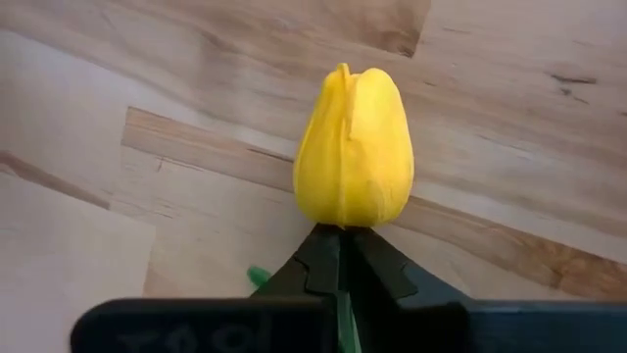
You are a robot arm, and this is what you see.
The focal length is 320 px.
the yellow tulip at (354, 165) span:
1.9 inches
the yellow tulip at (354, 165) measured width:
1.3 inches
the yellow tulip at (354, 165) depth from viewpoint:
3.6 inches
